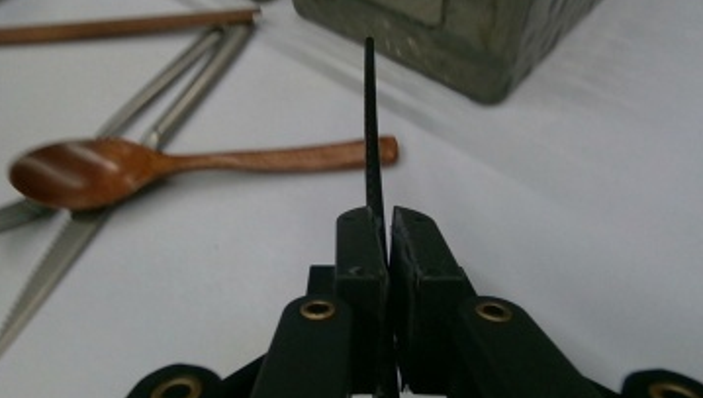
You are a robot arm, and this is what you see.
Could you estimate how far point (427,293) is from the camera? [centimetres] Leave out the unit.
7.3
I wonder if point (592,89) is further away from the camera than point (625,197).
Yep.
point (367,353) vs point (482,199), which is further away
point (482,199)
